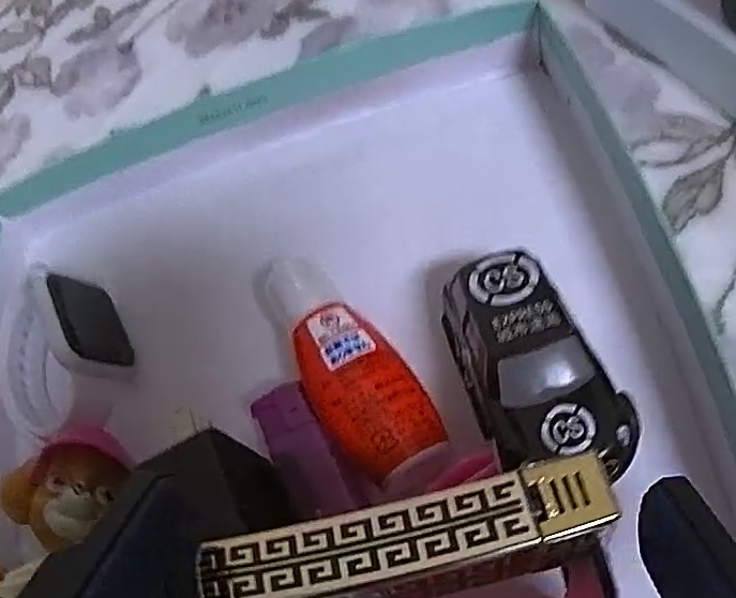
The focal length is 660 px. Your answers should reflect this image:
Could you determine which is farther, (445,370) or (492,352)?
(445,370)

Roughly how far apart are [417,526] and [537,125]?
15.3 cm

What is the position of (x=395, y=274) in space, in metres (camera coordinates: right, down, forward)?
(0.009, -0.007, 0.202)

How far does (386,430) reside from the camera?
16.2cm

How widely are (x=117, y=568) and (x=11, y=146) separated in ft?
0.90

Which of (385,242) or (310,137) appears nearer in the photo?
(385,242)

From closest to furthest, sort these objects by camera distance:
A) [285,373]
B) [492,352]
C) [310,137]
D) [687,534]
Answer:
[687,534], [492,352], [285,373], [310,137]

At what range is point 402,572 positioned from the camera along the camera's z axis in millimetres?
100

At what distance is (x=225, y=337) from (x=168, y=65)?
14.6cm

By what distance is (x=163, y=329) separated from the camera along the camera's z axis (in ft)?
0.71

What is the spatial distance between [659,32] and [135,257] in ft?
0.68

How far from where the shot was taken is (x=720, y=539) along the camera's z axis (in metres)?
0.08

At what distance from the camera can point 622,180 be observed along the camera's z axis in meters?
0.18

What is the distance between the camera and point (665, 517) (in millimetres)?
95

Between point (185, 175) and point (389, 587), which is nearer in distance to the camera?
point (389, 587)

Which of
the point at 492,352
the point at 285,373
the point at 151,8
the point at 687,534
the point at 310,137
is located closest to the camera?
the point at 687,534

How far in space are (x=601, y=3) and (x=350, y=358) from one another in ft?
0.54

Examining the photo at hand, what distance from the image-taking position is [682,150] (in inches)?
7.77

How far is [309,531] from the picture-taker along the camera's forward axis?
0.350 feet

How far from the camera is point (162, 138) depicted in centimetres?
22.9

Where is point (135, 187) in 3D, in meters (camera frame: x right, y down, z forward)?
(-0.090, -0.043, 0.242)

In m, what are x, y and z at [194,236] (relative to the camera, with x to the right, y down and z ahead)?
(-0.062, -0.022, 0.229)

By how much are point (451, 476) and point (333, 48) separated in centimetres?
18.0
